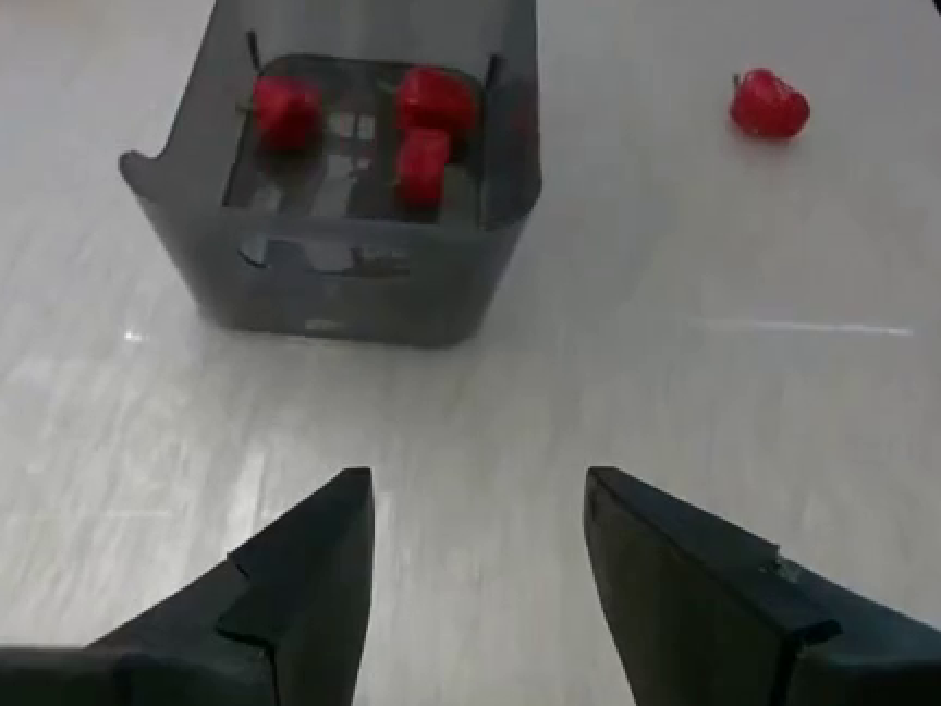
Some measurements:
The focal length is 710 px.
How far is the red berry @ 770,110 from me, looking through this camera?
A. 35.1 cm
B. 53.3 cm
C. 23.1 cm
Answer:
A. 35.1 cm
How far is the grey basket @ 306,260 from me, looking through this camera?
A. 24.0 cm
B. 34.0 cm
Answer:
A. 24.0 cm
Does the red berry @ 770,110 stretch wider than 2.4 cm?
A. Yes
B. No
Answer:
A. Yes
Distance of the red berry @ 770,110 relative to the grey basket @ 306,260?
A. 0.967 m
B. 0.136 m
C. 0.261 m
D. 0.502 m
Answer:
C. 0.261 m
